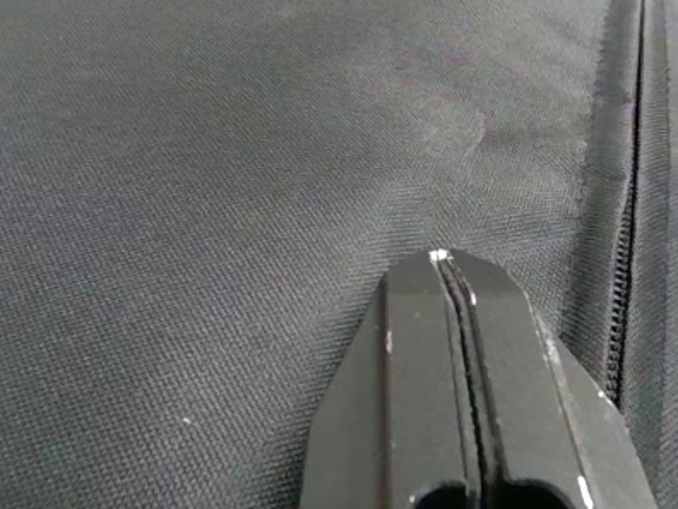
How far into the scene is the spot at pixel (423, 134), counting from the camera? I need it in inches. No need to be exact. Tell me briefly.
Roughly 5 in.

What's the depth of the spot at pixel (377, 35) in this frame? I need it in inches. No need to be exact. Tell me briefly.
About 6 in from the camera.

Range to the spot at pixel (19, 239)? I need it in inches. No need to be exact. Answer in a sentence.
It's roughly 4 in from the lens.

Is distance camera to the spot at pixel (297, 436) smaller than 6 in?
Yes.

